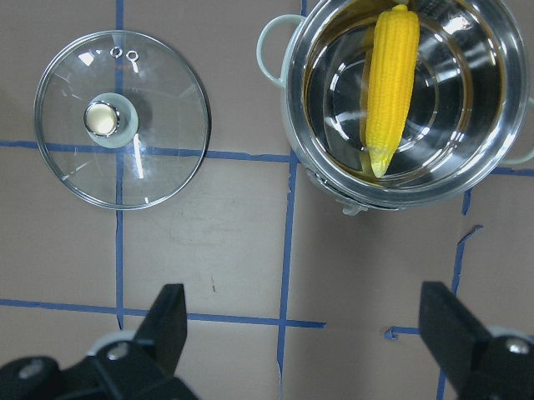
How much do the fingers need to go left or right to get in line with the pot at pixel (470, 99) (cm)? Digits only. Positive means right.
19.7
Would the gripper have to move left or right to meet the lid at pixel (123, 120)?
left
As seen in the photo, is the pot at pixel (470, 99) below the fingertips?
no
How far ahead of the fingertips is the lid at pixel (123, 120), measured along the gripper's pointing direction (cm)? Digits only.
33.6
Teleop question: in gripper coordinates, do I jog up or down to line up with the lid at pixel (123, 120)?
up
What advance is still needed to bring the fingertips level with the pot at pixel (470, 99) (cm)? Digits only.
29.7
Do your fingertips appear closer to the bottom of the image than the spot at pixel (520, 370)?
no
